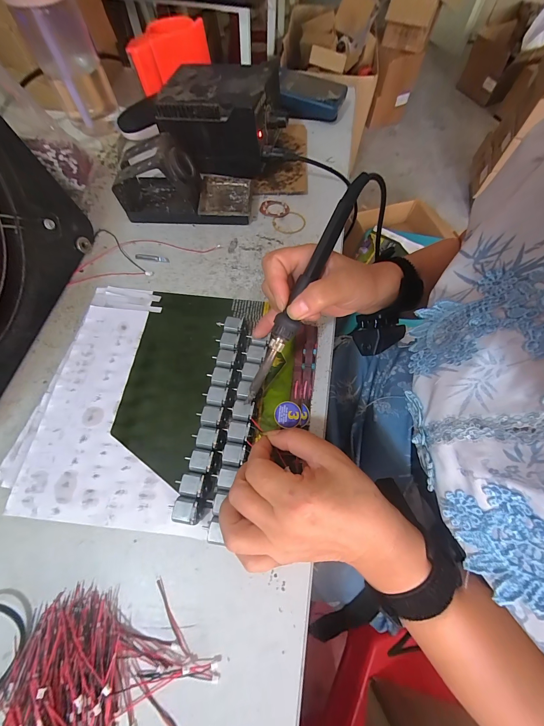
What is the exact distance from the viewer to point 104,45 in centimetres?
50.5

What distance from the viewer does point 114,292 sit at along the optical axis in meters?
0.337

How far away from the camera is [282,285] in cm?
23.6

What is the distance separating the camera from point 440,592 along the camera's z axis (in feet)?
0.632

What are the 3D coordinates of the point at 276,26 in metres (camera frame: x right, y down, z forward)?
(0.021, -1.459, 1.243)

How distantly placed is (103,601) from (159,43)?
0.721m

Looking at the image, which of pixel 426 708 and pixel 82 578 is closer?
pixel 82 578

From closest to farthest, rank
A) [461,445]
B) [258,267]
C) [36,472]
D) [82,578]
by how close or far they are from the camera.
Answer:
[461,445]
[82,578]
[36,472]
[258,267]

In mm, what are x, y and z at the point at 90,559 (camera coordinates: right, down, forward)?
(-147, 159, 232)

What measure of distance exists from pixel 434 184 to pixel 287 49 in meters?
0.943

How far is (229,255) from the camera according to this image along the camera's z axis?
0.362 meters

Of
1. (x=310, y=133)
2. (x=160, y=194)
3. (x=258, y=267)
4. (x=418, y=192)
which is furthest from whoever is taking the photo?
(x=418, y=192)

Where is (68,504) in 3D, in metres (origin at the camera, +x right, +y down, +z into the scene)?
(-0.174, 0.120, 0.244)

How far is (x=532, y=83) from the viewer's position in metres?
1.120

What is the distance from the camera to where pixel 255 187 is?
0.410 meters

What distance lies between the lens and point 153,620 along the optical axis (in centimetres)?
21.7

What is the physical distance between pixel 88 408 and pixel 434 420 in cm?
30.4

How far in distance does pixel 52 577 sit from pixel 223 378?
20.6 cm

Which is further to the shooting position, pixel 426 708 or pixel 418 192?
pixel 418 192

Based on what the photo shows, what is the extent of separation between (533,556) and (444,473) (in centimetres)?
5.5

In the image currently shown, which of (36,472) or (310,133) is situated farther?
(310,133)

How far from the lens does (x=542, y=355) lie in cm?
17.2

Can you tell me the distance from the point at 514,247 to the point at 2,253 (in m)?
0.434
